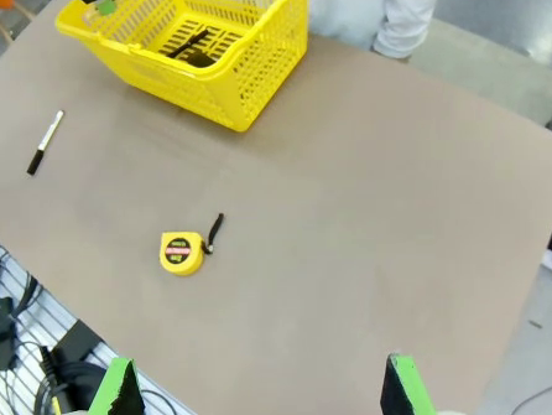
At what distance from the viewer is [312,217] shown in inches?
23.86

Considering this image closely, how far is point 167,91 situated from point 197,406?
0.457m

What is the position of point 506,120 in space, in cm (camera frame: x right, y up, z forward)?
(34.8, 13.3, 61.0)

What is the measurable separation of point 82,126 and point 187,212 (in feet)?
0.965

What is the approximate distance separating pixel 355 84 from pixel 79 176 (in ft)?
1.568

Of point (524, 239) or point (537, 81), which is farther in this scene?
point (537, 81)

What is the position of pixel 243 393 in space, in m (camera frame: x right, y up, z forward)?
(-0.040, -0.231, 0.527)

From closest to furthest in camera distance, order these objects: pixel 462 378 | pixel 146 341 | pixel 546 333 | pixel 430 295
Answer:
pixel 462 378
pixel 430 295
pixel 146 341
pixel 546 333

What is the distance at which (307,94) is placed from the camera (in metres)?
0.690

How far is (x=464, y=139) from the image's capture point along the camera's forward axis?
0.611 metres

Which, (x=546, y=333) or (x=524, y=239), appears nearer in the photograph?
(x=524, y=239)

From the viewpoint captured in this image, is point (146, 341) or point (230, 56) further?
point (146, 341)

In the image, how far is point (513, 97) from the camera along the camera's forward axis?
1.670 meters

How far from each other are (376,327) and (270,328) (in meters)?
0.134

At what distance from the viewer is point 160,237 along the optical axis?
2.089 feet

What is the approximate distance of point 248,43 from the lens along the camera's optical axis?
0.507 meters

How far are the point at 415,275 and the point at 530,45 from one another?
1.776 meters

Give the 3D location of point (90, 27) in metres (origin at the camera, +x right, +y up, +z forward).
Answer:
(-0.304, 0.303, 0.666)

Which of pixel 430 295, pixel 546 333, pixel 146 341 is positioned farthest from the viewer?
pixel 546 333

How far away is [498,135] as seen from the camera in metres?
0.604

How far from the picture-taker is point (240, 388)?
0.531 m

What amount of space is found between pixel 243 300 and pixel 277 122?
0.275 meters

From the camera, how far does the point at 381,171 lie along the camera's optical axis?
2.017ft
